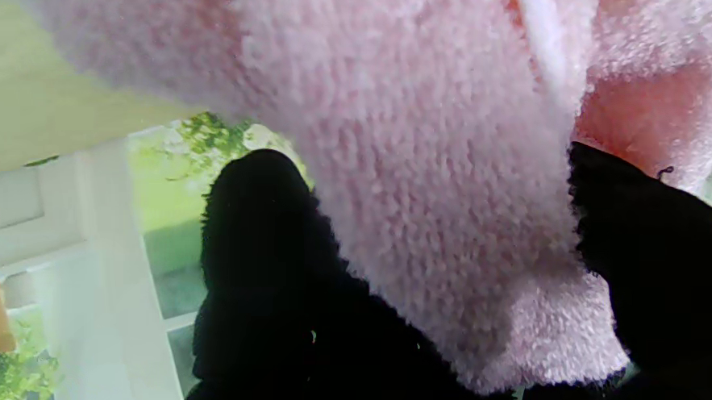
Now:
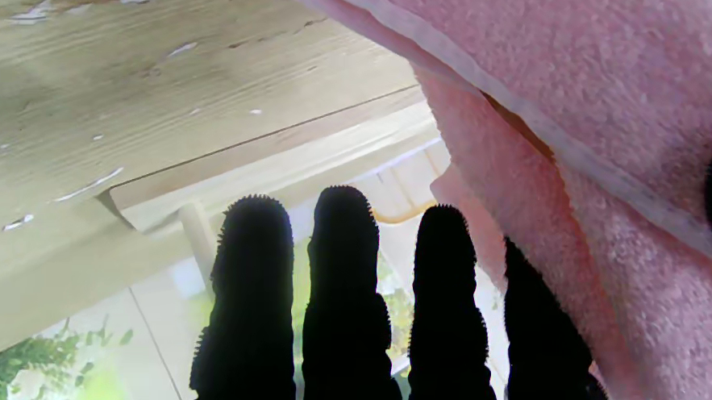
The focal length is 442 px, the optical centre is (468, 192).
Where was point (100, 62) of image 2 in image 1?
out of view
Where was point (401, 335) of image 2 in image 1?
hidden
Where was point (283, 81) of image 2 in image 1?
out of view
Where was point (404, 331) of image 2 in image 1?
hidden
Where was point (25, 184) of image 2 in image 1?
out of view
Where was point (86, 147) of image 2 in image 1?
out of view
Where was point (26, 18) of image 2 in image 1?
out of view
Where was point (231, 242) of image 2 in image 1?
on the gripper
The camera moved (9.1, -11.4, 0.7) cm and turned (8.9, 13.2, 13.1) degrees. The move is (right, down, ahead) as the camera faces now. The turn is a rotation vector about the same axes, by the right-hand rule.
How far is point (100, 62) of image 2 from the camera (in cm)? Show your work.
In image 1: out of view, so can't triangulate
Depth ≈ 16.8 cm
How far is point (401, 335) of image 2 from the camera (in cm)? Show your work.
In image 1: hidden, so can't triangulate
Depth ≈ 50.1 cm
